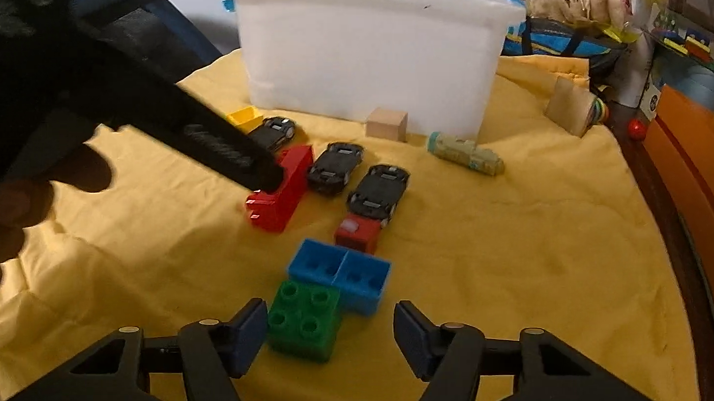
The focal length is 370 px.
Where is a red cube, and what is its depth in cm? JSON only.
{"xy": [357, 232], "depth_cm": 20.9}
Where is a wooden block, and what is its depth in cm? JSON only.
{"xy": [384, 123], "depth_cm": 29.6}
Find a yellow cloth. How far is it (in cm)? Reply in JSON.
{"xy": [556, 245], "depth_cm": 21.9}
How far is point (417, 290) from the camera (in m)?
0.199
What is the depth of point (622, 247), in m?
0.213
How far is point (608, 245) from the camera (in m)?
0.215
